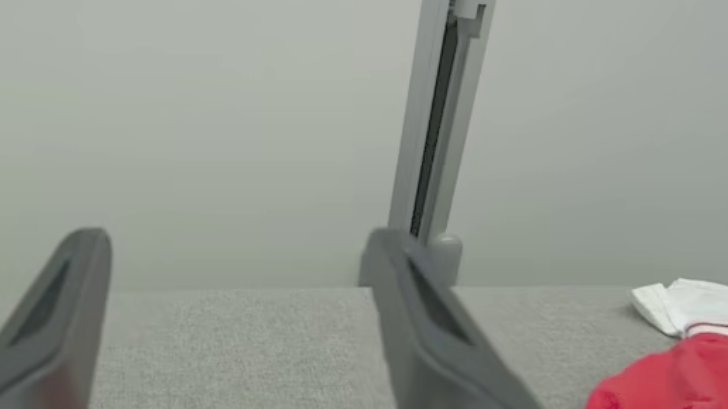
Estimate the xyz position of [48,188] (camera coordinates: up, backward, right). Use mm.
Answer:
(17, -676, -325)

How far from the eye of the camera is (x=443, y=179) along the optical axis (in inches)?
32.08

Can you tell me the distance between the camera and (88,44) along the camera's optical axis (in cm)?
62.9

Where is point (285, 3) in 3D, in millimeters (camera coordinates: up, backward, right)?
(195, -665, -77)

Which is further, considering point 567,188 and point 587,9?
point 567,188

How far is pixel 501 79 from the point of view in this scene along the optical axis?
777 millimetres

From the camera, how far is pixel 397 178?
78.0 cm

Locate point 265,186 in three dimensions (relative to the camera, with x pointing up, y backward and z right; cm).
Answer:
(1.9, -74.0, -10.7)

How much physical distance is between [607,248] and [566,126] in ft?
0.606

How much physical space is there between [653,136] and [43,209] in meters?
0.692

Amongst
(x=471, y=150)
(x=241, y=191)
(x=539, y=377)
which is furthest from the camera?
(x=471, y=150)

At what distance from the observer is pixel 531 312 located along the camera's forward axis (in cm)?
46.7

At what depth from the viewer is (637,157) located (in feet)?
2.823

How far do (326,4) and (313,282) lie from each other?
31.5cm

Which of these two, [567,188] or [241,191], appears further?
[567,188]

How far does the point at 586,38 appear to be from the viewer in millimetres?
780

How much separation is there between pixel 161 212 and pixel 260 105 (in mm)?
157

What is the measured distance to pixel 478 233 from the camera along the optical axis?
2.809 feet

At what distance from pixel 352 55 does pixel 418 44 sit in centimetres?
7.0

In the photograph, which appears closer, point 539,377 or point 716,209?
point 539,377

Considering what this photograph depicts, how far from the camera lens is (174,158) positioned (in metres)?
0.699

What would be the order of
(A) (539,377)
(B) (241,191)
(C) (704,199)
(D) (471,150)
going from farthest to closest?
(C) (704,199)
(D) (471,150)
(B) (241,191)
(A) (539,377)

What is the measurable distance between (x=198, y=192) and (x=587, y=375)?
0.454m
